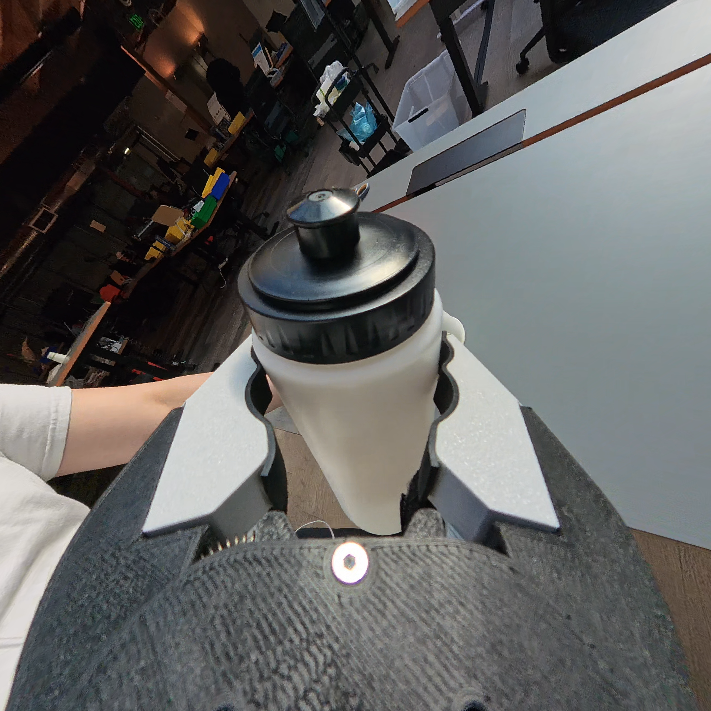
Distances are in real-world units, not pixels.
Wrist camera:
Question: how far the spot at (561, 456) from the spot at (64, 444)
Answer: 47.6 centimetres

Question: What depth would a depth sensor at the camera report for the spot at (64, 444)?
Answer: 34.2 centimetres

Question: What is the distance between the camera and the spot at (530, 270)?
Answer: 43.3 centimetres

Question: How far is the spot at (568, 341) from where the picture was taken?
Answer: 36.2 centimetres

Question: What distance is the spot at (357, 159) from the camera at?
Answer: 200.5 centimetres

